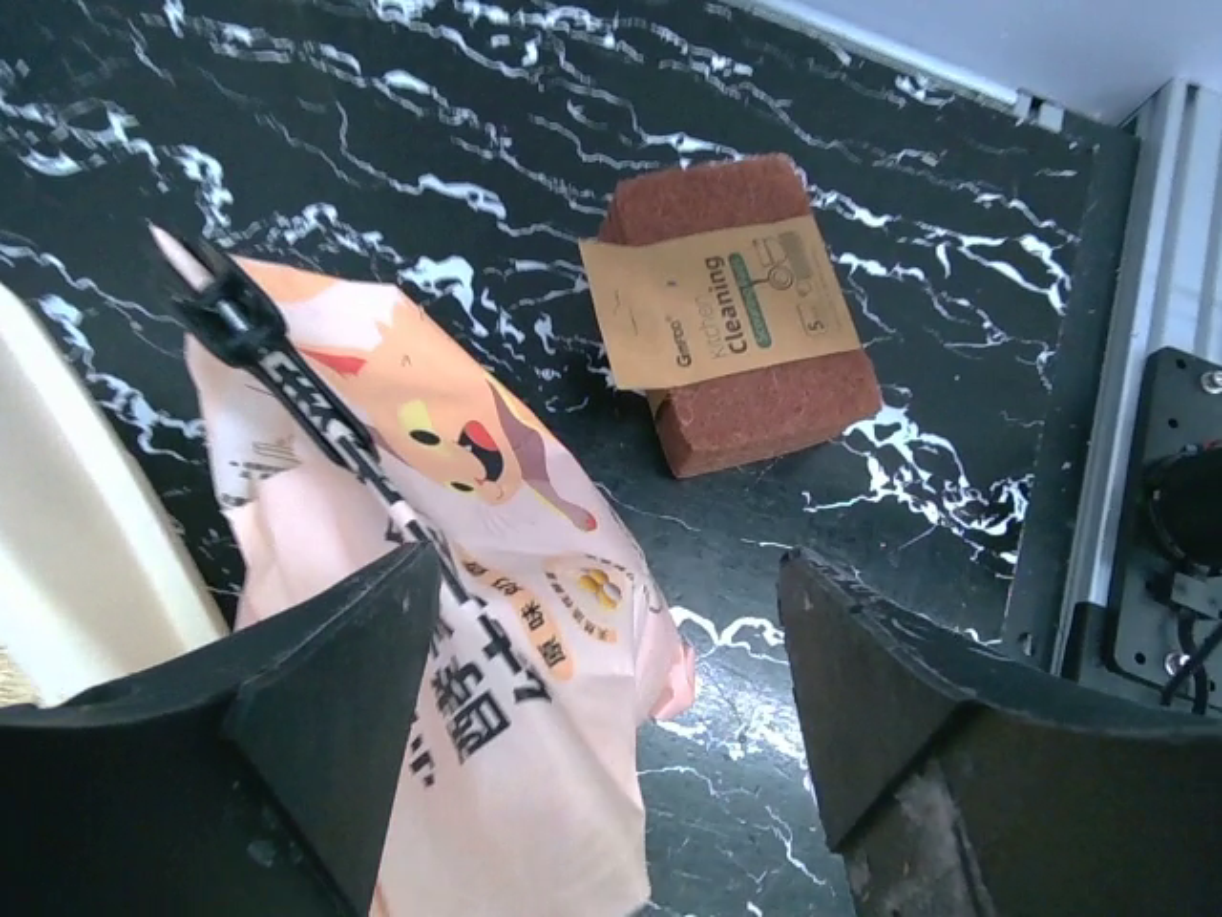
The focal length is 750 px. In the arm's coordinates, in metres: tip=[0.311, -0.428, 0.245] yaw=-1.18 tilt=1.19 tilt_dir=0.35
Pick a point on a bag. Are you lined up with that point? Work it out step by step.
Bag: at (520, 812)
Spot straight below the gripper: (575, 613)
Error right in the picture ~ -0.014 m
Error up in the picture ~ -0.053 m
Picture right, in the arm's axes = (cos(yaw), sin(yaw)) = (cos(-1.18), sin(-1.18)) = (0.381, -0.925)
Picture up, in the arm's axes = (-sin(yaw), cos(yaw)) = (0.925, 0.381)
Move = error right * picture right + error up * picture up = -0.014 * (0.381, -0.925) + (-0.053) * (0.925, 0.381) = (-0.054, -0.007) m
New position = tip + move = (0.311, -0.428) + (-0.054, -0.007) = (0.257, -0.435) m
Distance to move = sqrt((-0.054)**2 + (-0.007)**2) = 0.054 m
Lined up (within 0.02 m)? 0.054 >= 0.02, so no
